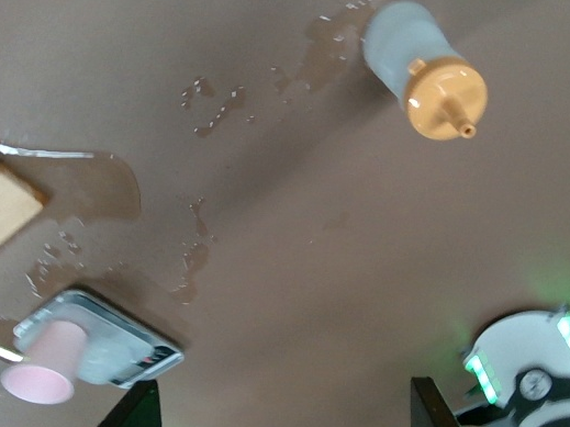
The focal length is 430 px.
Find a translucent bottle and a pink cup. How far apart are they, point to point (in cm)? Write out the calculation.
Translucent bottle: at (439, 90), depth ≈ 27.7 cm
Pink cup: at (42, 380), depth ≈ 51.7 cm
Difference across the image ≈ 50.0 cm
Depth difference = 51.7 - 27.7 = 24.0 cm
Total distance = sqrt(difference across the image^2 + depth difference^2) = sqrt(50.0^2 + 24.0^2) = 55.5 cm
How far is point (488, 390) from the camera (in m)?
0.666
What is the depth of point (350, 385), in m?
0.784
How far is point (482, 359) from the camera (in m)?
0.682
